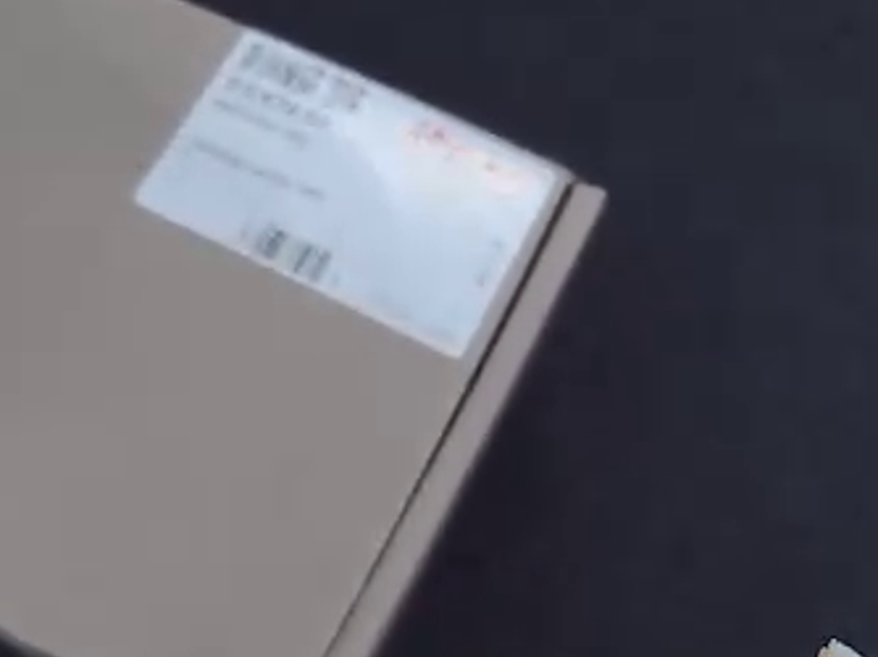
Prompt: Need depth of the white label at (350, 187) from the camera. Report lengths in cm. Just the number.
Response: 27.0

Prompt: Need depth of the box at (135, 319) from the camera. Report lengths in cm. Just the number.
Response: 26.8

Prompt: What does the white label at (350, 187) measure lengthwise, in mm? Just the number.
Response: 68

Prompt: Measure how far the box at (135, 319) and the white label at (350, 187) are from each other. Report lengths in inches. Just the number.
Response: 1.9

